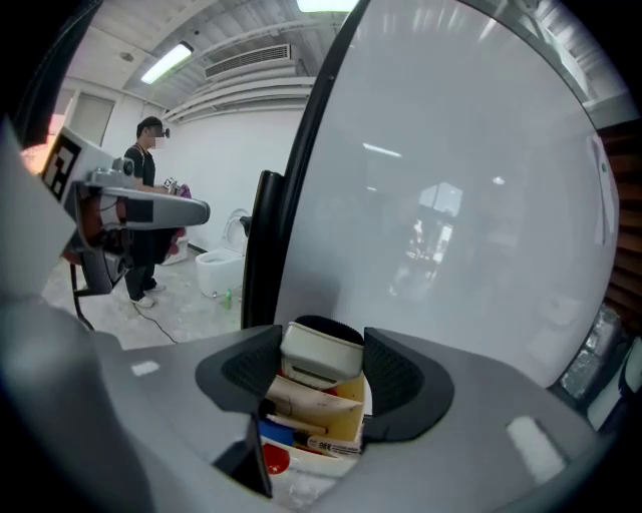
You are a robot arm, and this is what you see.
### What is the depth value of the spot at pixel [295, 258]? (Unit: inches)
5.7 inches

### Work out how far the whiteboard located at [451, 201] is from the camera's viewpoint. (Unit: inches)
4.4 inches

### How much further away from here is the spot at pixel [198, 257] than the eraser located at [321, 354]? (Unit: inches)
48.8 inches

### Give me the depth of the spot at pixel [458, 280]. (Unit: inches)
5.0 inches

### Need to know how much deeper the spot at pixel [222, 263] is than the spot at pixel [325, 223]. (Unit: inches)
48.3 inches

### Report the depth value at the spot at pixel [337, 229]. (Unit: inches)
5.3 inches

